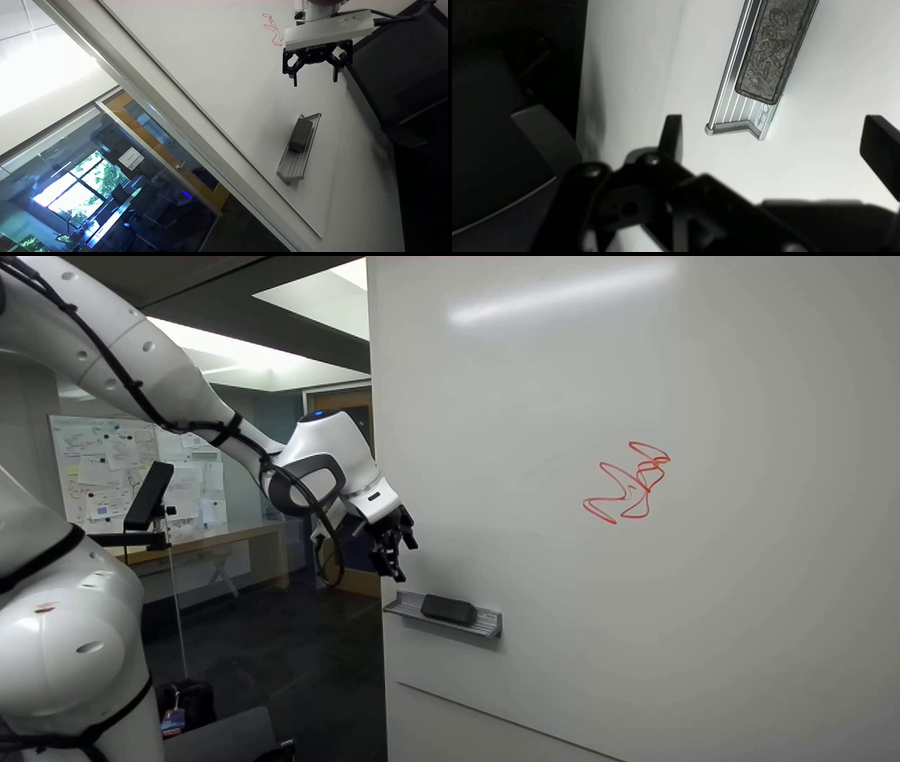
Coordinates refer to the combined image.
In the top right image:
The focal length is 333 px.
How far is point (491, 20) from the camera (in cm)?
129.0
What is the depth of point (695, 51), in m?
0.602
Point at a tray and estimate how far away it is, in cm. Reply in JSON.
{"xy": [733, 106], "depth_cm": 41.8}
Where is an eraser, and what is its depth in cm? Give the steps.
Position in the image: (775, 43)
Edge pixels: (751, 33), (799, 50)
Apparent span = sqrt((799 - 751)^2 + (50 - 33)^2) = 51 px
Real span ≈ 5.2 cm
Depth = focal length * real span / apparent span = 333 * 5.2 / 51 = 34.0 cm
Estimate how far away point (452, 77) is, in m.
0.832
